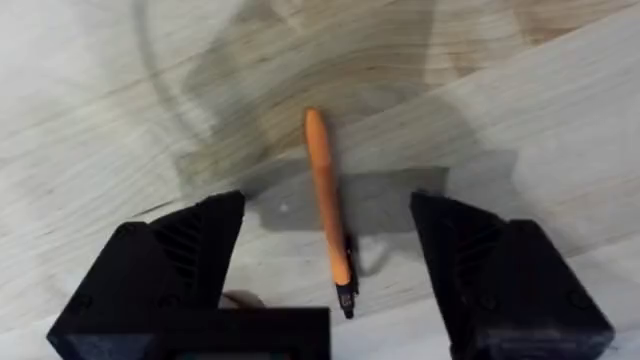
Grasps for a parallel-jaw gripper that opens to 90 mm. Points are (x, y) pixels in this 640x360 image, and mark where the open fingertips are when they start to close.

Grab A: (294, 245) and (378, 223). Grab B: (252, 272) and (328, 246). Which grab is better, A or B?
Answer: A

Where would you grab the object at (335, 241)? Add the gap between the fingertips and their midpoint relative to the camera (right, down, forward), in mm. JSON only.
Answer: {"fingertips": [[312, 236], [358, 228]], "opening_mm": 28, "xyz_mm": [7, 34, 217]}

